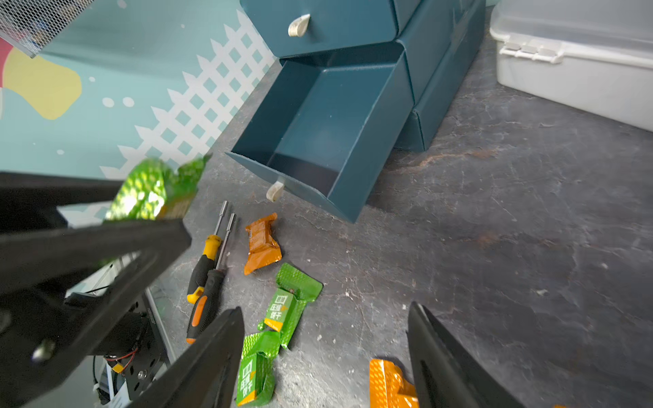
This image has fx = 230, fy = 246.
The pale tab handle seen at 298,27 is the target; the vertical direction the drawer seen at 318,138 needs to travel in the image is up.
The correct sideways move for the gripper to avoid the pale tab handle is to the right.
